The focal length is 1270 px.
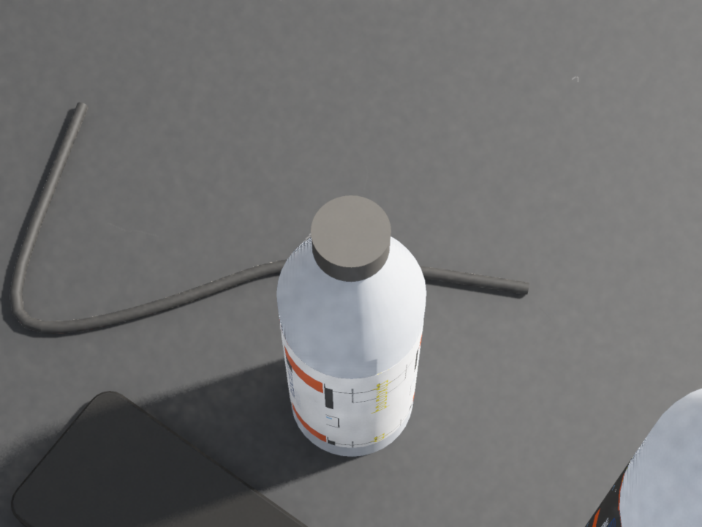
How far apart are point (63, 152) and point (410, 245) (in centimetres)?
19.7

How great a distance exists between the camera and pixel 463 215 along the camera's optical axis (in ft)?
2.253

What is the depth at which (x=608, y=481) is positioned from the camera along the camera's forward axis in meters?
0.624

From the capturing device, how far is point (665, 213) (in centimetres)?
68.7

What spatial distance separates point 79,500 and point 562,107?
13.30 inches

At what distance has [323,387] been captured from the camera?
1.789 feet

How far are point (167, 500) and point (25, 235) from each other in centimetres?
16.7

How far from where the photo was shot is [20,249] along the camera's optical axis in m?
0.673

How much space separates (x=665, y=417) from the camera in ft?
1.442

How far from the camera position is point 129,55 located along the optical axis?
2.400 feet

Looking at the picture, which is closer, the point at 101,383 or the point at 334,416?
the point at 334,416

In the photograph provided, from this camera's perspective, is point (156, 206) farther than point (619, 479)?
Yes

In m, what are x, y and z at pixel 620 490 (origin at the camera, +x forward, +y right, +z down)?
(0.469, 0.100, 0.084)

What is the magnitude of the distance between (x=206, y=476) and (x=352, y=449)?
72mm

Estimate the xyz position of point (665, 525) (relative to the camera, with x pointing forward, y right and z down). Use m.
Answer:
(0.421, 0.104, 0.087)

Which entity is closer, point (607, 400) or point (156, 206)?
point (607, 400)

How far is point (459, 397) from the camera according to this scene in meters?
0.643
